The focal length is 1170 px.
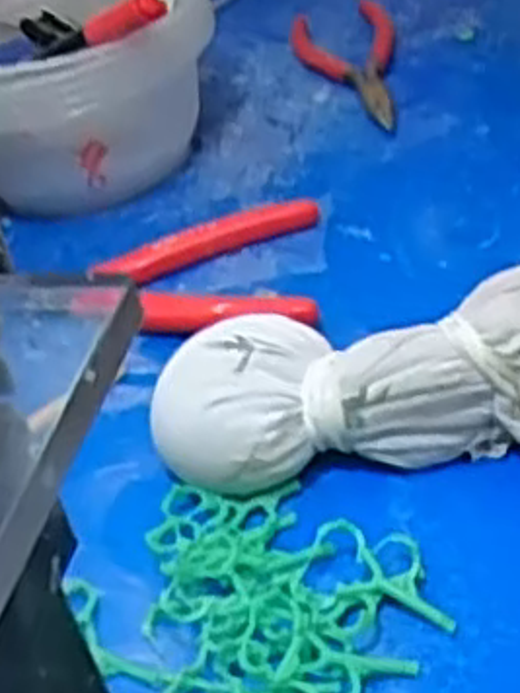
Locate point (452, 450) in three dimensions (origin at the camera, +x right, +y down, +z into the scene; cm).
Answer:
(5.8, 3.1, 34.6)

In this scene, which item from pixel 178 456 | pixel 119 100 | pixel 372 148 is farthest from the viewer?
pixel 372 148

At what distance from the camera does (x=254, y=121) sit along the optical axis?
1.789 ft

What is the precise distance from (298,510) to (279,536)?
12 mm

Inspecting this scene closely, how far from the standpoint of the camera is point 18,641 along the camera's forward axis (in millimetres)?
235

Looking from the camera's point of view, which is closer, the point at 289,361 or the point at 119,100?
the point at 289,361

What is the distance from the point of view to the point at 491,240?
43.4 cm

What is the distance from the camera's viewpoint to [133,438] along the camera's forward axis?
39.0cm

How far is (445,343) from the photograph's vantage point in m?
0.335

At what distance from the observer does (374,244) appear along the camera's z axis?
446 millimetres

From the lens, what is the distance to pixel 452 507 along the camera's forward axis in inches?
13.39

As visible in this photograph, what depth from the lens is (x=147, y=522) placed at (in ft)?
1.175

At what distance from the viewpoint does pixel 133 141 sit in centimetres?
47.5

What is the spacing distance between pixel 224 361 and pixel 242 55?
0.295 metres

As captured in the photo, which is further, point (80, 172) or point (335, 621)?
point (80, 172)

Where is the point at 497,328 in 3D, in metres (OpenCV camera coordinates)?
(0.069, -0.005, 0.334)

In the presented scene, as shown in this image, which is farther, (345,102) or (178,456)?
(345,102)

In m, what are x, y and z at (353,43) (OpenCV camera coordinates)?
(0.048, -0.154, 0.590)

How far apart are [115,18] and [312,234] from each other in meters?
0.110

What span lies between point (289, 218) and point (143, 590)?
176 millimetres

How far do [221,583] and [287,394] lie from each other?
0.194 ft

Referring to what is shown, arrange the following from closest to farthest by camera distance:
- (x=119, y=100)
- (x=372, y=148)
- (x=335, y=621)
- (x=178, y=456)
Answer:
(x=335, y=621), (x=178, y=456), (x=119, y=100), (x=372, y=148)

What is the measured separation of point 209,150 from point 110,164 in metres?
0.068
